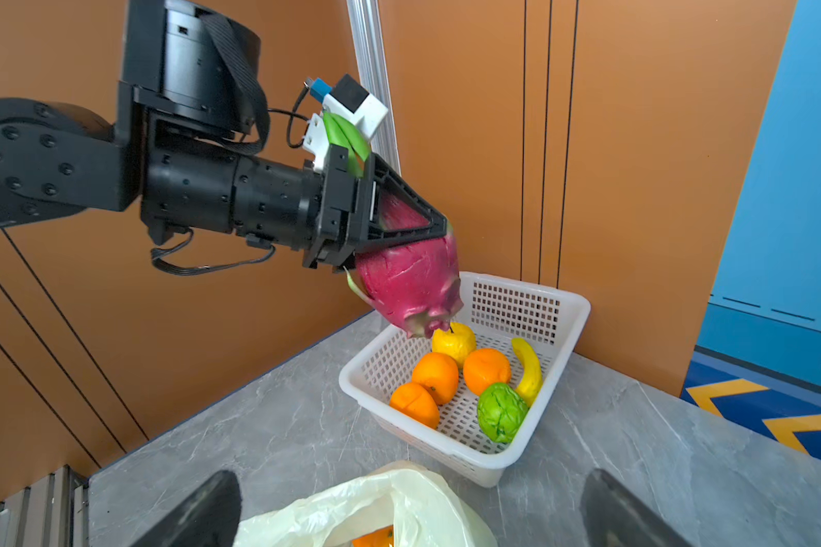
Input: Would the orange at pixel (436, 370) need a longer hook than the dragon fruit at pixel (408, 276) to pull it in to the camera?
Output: Yes.
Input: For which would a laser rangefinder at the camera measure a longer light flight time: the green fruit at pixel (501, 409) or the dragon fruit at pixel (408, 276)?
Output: The green fruit.
